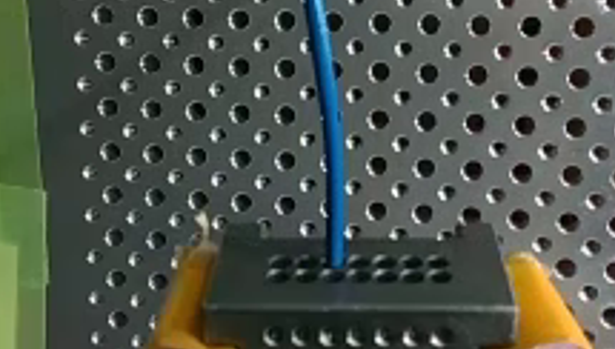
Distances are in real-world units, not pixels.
distance from the spot at 101,201 to the spot at 407,147 is roughly 14 cm
Weighing the spot at 407,147 against the spot at 55,310 for camera distance, the nearer is the spot at 407,147.
The actual distance between the spot at 550,127 and the spot at 107,230 is close to 20 cm.
From the lens, the spot at 101,201 is about 40 cm away.
The spot at 110,215 is at a depth of 40 cm.
